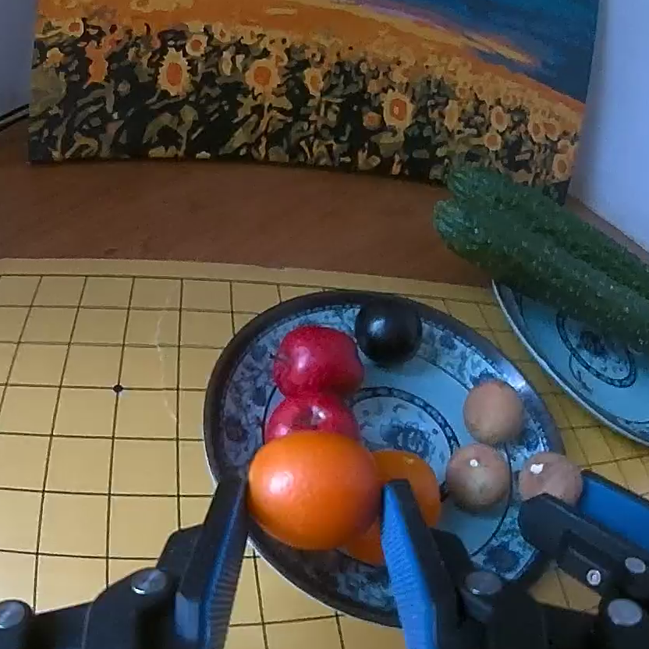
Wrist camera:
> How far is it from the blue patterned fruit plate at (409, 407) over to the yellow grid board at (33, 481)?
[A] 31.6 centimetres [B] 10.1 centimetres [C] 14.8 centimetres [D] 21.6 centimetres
C
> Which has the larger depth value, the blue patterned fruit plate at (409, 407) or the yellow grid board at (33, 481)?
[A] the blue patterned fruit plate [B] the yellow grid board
A
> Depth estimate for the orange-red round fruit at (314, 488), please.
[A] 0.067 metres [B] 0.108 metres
B
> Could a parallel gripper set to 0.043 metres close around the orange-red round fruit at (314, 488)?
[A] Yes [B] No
A
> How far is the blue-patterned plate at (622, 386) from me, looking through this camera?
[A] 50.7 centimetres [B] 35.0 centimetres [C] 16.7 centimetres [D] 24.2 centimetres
D
